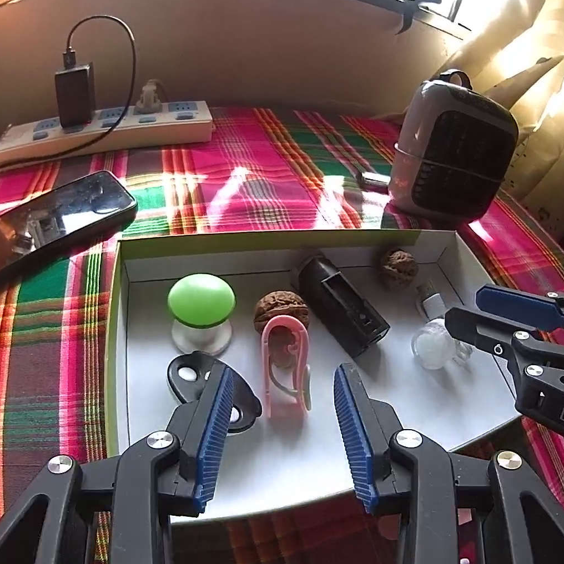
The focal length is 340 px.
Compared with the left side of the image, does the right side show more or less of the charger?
Less.
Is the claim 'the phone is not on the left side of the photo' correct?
No.
